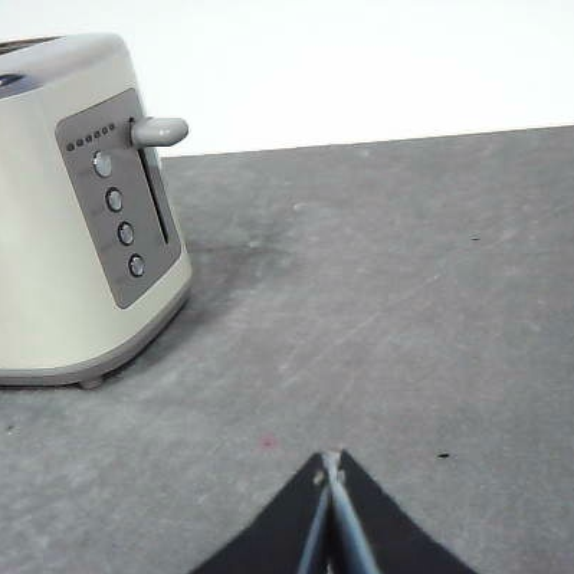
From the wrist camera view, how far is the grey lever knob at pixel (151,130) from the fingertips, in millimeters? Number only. 312
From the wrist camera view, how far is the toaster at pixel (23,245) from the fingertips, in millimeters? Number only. 280
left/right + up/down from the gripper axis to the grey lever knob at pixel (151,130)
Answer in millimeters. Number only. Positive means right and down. [-103, -51]
